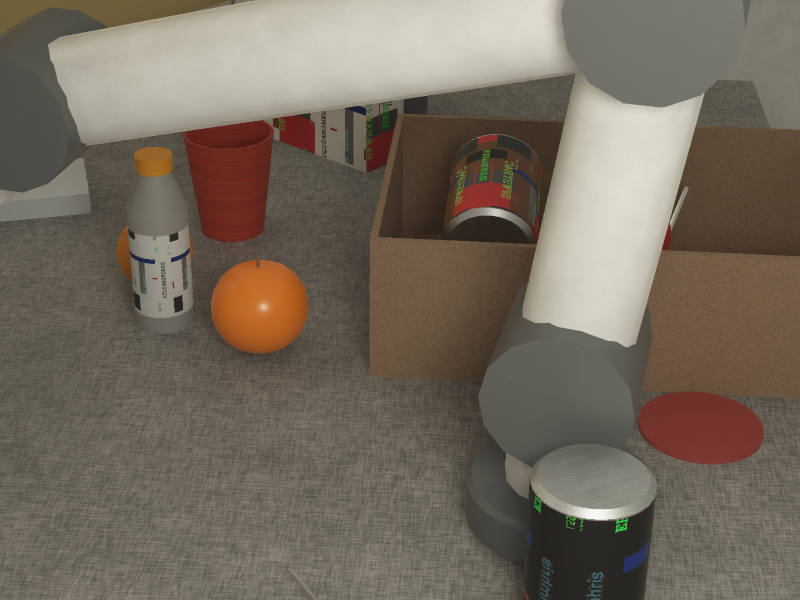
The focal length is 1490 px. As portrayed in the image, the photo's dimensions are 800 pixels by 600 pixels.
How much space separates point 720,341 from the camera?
1135 mm

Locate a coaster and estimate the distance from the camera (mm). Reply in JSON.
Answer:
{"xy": [700, 427], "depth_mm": 1109}

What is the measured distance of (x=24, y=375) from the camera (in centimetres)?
117.1

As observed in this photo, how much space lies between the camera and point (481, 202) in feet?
3.73

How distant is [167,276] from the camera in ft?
3.96

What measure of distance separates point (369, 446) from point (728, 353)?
0.938 ft

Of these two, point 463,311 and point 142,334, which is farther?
point 142,334

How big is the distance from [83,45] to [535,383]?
368 millimetres

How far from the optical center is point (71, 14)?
1037mm

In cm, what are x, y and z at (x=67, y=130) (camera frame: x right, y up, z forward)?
(-21.7, 11.1, 97.1)

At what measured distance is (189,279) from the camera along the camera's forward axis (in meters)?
1.23

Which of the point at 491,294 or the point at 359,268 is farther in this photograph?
the point at 359,268

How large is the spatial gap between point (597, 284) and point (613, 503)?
13.1 centimetres

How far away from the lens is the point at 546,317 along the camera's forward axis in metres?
0.91

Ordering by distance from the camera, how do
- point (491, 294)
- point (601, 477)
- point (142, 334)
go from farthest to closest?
point (142, 334) > point (491, 294) > point (601, 477)

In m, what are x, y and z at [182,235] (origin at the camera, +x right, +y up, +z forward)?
(-0.175, 0.052, 1.201)

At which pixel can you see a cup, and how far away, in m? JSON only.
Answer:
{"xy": [231, 178], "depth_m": 1.342}

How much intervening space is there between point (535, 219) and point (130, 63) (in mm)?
359

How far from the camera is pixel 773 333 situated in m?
1.13
